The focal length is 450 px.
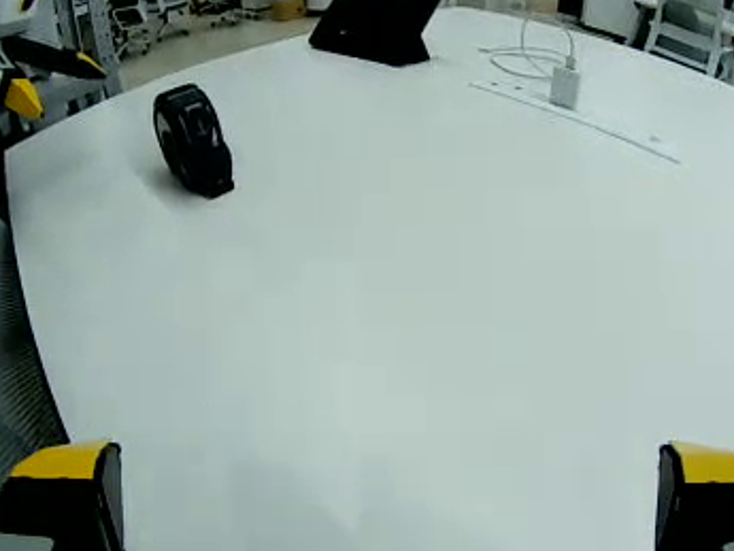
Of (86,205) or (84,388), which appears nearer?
(84,388)

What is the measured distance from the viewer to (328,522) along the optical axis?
18.3cm

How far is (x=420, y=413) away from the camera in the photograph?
225 mm

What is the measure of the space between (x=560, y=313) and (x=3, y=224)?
521mm

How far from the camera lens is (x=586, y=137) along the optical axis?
18.31 inches

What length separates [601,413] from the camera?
0.215 meters

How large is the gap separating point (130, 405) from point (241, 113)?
40.3 cm

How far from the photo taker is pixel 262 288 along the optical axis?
0.970 feet

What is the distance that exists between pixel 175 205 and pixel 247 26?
4731mm

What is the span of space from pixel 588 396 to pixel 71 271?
37.9cm

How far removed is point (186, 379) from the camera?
0.793 ft

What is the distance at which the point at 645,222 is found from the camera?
34.0cm

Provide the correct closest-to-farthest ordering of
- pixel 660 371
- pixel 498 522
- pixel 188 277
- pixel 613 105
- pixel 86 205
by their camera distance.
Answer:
pixel 498 522, pixel 660 371, pixel 188 277, pixel 86 205, pixel 613 105

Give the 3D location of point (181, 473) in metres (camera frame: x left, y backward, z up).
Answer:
(0.092, -0.198, -0.101)

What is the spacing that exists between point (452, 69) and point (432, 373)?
1.811 ft

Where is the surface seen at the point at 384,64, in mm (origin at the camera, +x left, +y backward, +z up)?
(-26, -658, 331)

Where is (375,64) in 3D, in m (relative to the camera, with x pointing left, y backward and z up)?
(-0.013, -0.660, 0.332)

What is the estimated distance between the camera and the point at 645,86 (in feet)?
2.082

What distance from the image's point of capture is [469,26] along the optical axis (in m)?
0.901

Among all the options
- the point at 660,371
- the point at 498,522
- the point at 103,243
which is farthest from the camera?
the point at 103,243

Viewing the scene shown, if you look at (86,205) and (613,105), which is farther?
(613,105)

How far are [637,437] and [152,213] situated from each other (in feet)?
1.311

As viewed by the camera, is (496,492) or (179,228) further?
(179,228)
